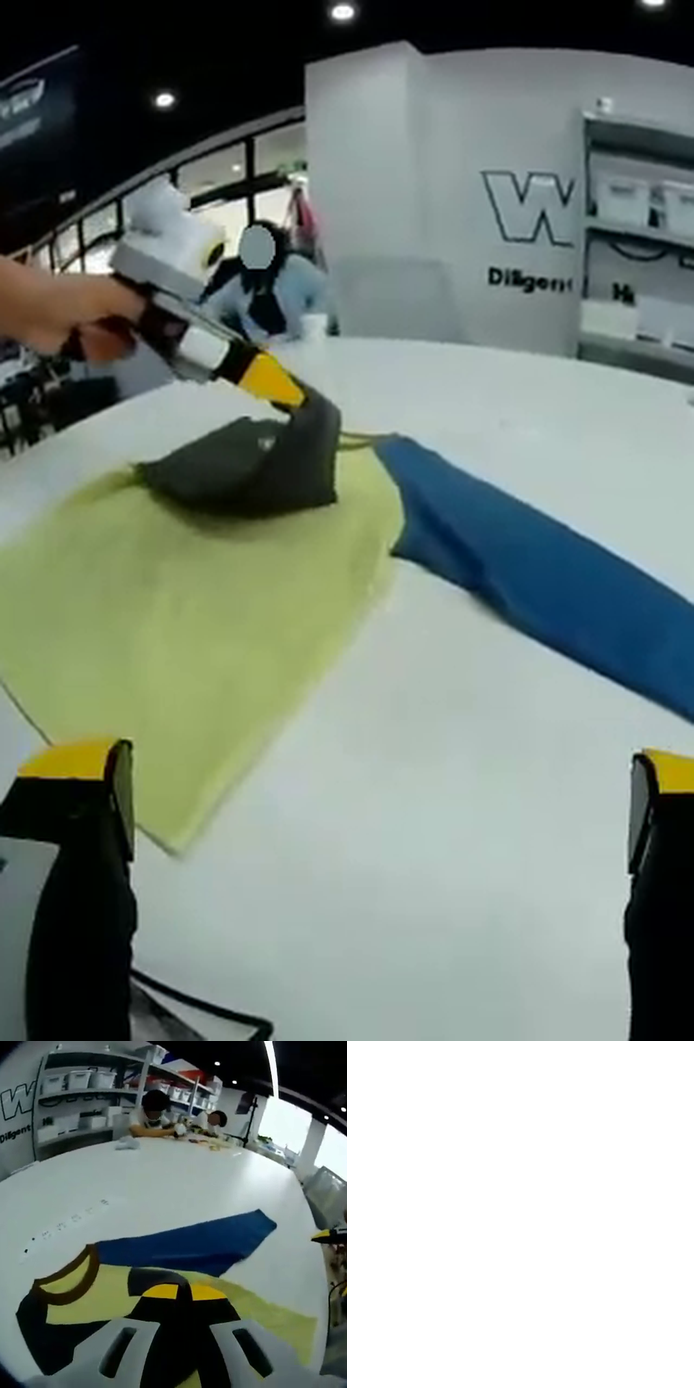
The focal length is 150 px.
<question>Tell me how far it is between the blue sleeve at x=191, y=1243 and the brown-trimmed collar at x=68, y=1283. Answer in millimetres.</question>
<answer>227 millimeters</answer>
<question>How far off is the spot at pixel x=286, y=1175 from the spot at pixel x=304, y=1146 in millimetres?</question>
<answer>4646 millimeters</answer>
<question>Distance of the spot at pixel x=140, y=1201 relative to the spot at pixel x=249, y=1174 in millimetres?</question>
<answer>602 millimeters</answer>
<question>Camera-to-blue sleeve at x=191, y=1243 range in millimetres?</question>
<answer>282 millimeters</answer>
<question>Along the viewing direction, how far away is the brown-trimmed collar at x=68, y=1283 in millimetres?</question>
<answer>174 millimeters</answer>
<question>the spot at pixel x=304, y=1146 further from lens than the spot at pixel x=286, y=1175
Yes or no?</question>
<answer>yes</answer>
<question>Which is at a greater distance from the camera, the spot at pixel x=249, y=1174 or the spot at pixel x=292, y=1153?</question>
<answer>the spot at pixel x=292, y=1153</answer>
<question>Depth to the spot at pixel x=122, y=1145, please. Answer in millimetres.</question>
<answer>725 millimeters</answer>
